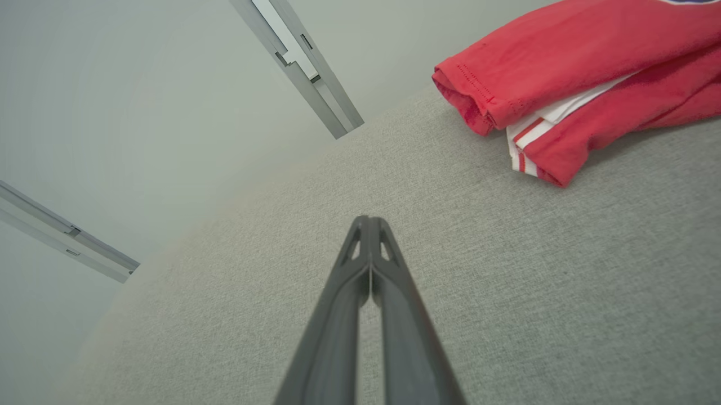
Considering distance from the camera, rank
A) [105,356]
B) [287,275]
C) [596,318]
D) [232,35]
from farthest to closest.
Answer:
[232,35], [105,356], [287,275], [596,318]

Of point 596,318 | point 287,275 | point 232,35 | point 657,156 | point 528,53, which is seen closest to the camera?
point 596,318

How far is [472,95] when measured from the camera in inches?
8.67

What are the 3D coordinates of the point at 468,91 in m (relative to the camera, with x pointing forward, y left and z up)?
(0.229, -0.090, 0.090)

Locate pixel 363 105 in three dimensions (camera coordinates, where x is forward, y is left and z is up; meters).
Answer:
(0.717, -0.010, 0.245)

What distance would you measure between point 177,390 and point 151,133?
0.732 metres

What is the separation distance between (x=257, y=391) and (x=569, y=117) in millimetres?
291

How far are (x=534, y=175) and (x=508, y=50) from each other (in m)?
0.113

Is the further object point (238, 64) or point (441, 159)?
point (238, 64)

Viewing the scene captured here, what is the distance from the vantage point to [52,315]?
0.832 m

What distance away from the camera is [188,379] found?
25.6 centimetres

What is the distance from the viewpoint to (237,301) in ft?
0.943

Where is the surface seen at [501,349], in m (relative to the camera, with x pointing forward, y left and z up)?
(0.144, -0.075, -0.079)

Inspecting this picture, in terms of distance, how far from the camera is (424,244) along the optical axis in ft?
0.679

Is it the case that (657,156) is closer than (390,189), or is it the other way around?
(657,156)

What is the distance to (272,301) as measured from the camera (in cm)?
25.7

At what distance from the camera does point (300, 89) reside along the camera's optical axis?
0.692 meters

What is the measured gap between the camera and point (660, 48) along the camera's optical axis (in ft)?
0.507

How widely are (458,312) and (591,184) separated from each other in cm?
11.6

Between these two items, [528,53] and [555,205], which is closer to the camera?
[555,205]

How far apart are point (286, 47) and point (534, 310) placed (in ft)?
2.254

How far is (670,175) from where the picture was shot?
149 mm

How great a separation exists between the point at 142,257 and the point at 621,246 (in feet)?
4.477
